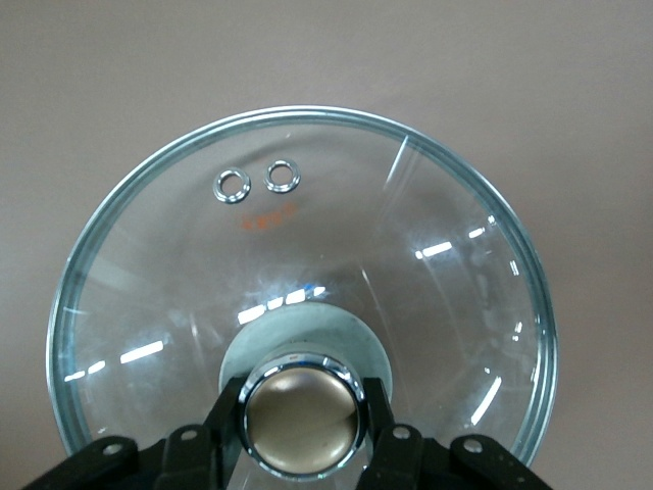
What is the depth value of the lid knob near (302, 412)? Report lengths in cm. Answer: I'd estimate 13.3 centimetres.
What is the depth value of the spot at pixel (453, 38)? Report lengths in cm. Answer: Close to 23.0 centimetres.
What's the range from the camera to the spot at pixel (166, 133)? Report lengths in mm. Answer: 239 millimetres, roughly.
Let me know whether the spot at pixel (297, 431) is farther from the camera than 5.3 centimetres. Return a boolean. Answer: true
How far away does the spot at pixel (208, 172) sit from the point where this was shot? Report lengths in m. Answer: It's 0.190 metres away.
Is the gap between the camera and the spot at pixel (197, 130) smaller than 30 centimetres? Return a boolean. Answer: true
